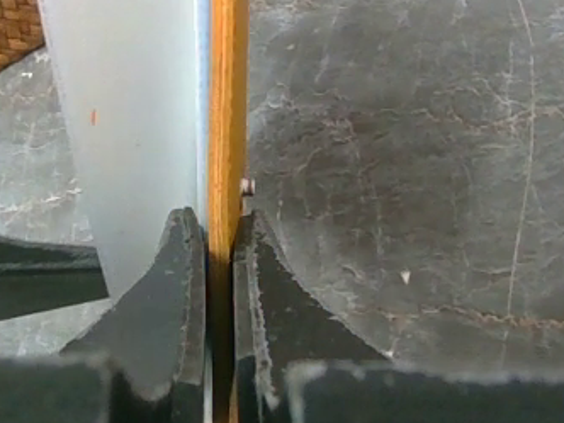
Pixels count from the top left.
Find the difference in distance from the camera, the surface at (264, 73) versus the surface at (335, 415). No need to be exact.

26 centimeters

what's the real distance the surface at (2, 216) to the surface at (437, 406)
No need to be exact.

36 centimeters

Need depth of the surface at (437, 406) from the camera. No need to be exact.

3 centimeters

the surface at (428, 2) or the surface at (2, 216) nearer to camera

the surface at (428, 2)

